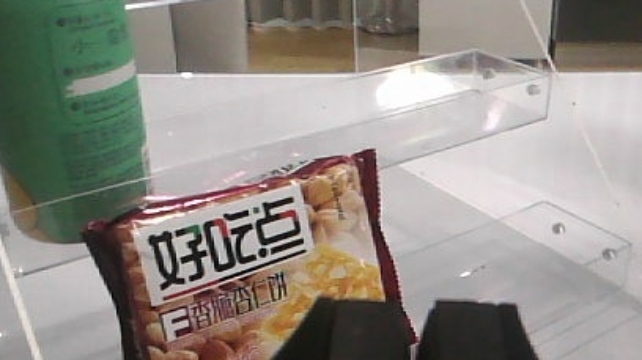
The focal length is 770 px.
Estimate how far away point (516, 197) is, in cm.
64.2
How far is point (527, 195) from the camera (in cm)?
64.5
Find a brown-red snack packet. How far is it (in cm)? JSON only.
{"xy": [214, 274], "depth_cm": 34.4}
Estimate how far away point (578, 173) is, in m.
0.683
